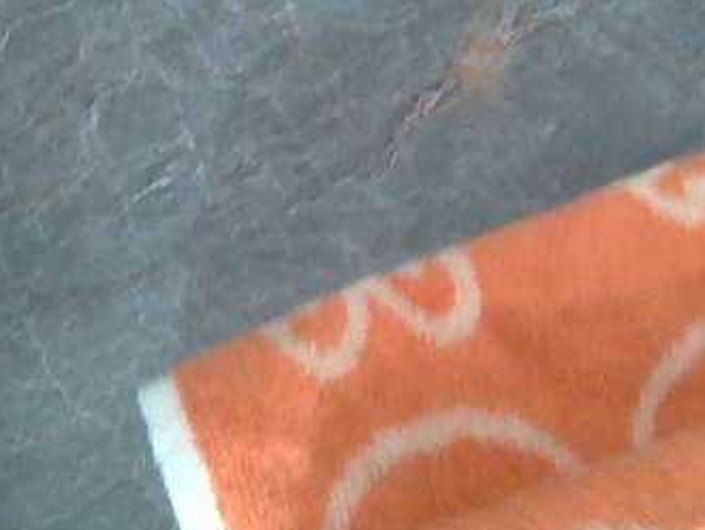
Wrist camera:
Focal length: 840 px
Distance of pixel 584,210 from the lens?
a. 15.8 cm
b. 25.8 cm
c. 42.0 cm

a

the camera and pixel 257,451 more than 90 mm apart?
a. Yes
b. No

a

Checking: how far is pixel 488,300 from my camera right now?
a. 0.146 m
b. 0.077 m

a

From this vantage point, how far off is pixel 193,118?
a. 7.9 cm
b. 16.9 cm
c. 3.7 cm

b

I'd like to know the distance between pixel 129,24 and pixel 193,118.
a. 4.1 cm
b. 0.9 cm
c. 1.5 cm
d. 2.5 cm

d

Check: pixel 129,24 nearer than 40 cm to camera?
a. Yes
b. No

a

